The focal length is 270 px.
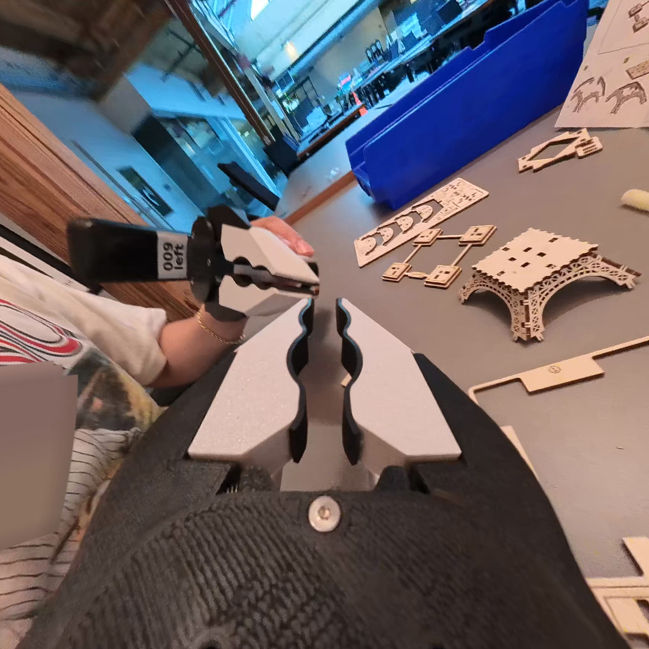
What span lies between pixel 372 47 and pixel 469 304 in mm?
6673

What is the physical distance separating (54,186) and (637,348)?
3.338 ft

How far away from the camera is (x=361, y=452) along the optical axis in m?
0.073

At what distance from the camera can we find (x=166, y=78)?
479.1cm

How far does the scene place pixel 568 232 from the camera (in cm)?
20.9

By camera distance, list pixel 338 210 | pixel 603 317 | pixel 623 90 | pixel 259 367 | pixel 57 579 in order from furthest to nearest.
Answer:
pixel 338 210
pixel 623 90
pixel 57 579
pixel 603 317
pixel 259 367

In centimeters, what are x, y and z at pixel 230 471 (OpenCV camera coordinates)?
(-2.1, 3.3, 6.1)

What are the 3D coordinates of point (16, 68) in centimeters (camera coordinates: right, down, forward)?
(-332.4, -276.6, 293.8)

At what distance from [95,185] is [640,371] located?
1.085m

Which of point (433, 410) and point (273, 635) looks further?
point (433, 410)

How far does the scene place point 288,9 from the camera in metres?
4.565

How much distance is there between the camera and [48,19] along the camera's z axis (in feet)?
9.979

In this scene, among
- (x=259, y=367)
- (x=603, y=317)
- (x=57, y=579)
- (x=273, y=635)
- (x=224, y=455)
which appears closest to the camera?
(x=273, y=635)

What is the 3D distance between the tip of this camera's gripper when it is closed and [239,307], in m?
0.081

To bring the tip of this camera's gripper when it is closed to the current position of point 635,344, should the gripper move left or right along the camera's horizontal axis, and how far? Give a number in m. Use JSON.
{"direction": "right", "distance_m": 0.155}

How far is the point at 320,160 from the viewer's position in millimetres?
1246

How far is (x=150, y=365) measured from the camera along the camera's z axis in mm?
398

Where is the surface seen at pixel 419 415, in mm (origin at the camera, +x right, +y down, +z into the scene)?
(25, 24, 73)

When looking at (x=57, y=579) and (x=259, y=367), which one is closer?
(x=259, y=367)

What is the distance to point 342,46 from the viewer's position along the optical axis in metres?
4.834

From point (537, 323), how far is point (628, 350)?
3.9cm

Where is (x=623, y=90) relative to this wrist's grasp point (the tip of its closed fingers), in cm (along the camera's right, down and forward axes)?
(27.6, -20.2, 9.9)

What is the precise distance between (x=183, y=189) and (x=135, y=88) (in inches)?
55.74

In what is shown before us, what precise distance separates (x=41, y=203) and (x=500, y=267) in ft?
3.204

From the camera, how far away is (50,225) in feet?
2.278

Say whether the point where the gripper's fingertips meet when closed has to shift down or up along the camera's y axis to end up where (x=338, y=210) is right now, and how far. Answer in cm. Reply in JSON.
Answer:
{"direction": "up", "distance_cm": 24.1}

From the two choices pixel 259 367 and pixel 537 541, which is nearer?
pixel 537 541
